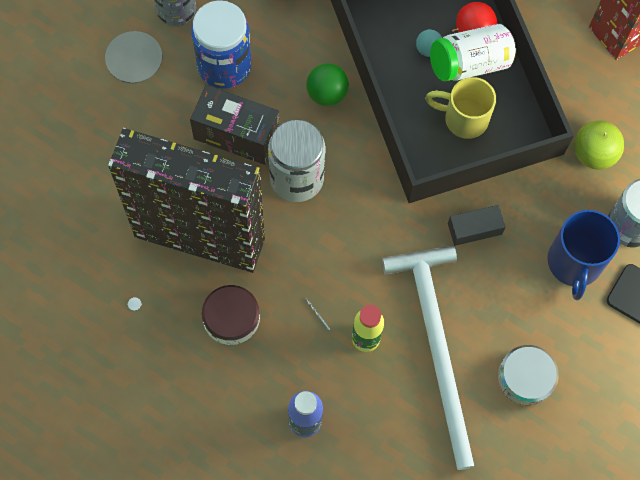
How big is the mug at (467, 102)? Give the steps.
Actual size ≈ 8.6 cm
Endpoints: (446, 120), (489, 85)
Apparent size = √((489 - 446)² + (120 - 85)²) = 55 px
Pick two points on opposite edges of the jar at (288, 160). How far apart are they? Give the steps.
Actual size ≈ 8.0 cm
Endpoints: (269, 160), (324, 160)
Apparent size = 324 - 269 = 55 px
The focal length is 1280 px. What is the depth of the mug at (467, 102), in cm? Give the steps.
Depth = focal length · actual size / apparent size = 1280 · 8.6 / 55 = 200.1 cm
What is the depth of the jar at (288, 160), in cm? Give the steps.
Depth = focal length · actual size / apparent size = 1280 · 8.0 / 55 = 186.2 cm
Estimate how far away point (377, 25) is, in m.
2.08
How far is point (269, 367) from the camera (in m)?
1.90
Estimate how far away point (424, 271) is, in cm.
192.4
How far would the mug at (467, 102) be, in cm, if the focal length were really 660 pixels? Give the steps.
Depth = focal length · actual size / apparent size = 660 · 8.6 / 55 = 103.2 cm
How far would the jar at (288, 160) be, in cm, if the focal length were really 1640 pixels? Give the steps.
Depth = focal length · actual size / apparent size = 1640 · 8.0 / 55 = 238.5 cm
